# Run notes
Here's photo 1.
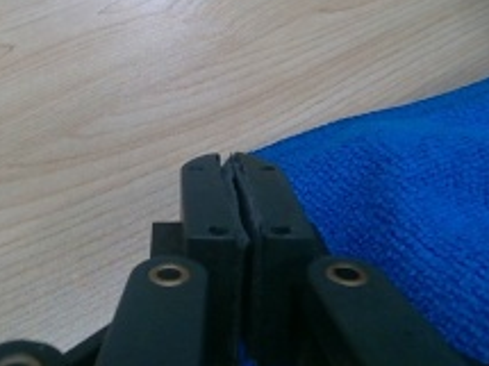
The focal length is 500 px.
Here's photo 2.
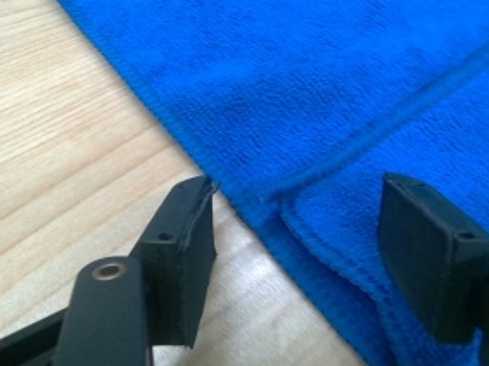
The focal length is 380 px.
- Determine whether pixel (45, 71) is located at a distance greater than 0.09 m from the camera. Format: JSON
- {"estimate": true}
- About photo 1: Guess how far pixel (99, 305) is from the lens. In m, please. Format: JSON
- {"estimate_m": 0.131}
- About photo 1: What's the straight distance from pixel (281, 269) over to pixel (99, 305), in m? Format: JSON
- {"estimate_m": 0.071}
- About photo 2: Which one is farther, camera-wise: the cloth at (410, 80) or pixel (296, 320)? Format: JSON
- {"estimate": "cloth at (410, 80)"}
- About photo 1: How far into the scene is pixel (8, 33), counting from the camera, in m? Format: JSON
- {"estimate_m": 0.179}
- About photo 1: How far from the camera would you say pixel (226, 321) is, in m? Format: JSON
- {"estimate_m": 0.082}
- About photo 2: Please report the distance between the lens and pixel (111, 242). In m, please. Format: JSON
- {"estimate_m": 0.112}
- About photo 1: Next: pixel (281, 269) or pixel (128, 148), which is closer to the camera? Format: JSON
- {"estimate": "pixel (281, 269)"}
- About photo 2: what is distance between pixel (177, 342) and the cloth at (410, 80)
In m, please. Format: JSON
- {"estimate_m": 0.112}
